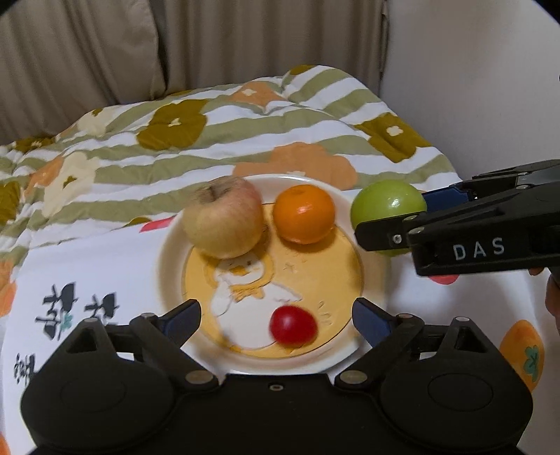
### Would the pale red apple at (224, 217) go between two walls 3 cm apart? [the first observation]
No.

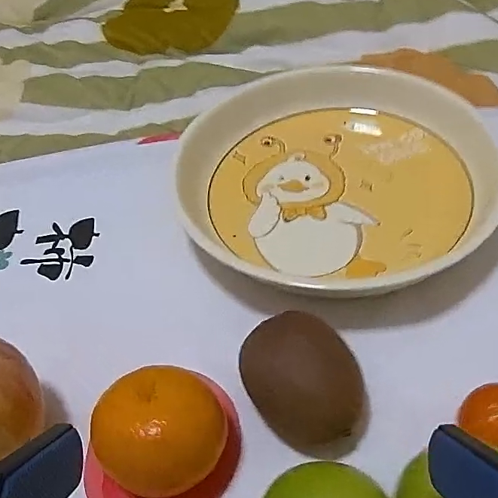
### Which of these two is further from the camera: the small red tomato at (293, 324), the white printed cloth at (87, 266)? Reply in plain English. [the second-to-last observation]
The white printed cloth, it's more distant.

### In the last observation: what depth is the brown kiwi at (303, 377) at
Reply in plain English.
Around 23.3 cm.

